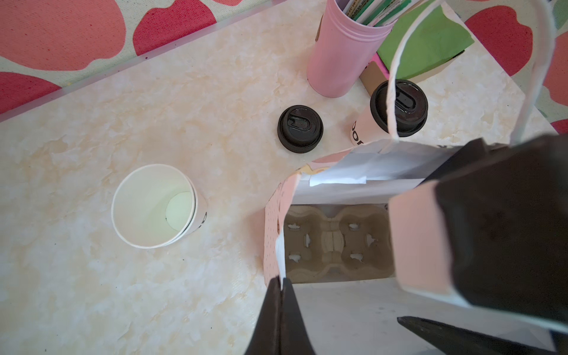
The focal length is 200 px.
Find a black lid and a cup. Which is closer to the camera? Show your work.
Black lid: at (300, 124), depth ~ 37.7 cm
Cup: at (158, 210), depth ~ 30.0 cm
Compare the depths: 30.0 < 37.7
Answer: cup
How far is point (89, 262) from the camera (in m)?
0.313
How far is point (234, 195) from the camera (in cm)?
36.0
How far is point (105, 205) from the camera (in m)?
0.334
